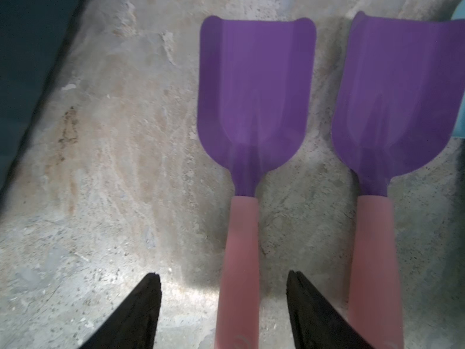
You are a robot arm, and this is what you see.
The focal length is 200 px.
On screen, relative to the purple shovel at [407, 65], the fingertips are lower.
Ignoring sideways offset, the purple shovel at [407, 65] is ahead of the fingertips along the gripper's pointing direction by 75 millimetres.
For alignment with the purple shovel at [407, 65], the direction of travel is right.
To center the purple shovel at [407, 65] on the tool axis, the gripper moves 117 millimetres right and 88 millimetres up.
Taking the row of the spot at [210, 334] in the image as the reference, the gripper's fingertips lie above it.
